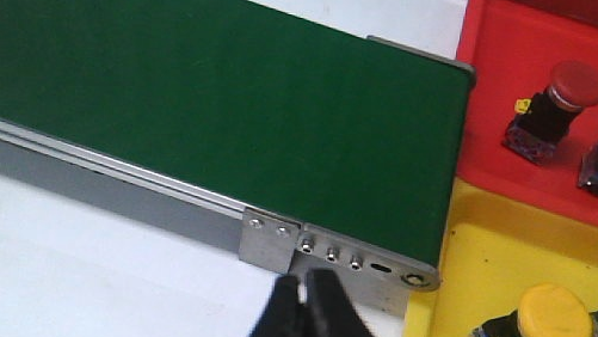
Question: What is the 3D position of the yellow button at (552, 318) relative to the camera, given as x, y, z in millimeters with axes x forward, y right, z up?
Answer: [297, 126, -80]

